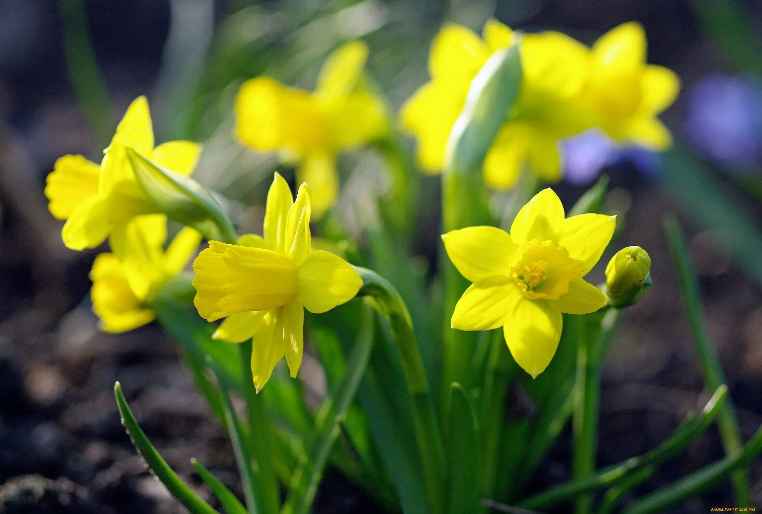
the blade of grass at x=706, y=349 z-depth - 10.1 inches.
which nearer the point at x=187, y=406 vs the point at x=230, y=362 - The point at x=230, y=362.
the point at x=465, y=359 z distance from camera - 10.2 inches.
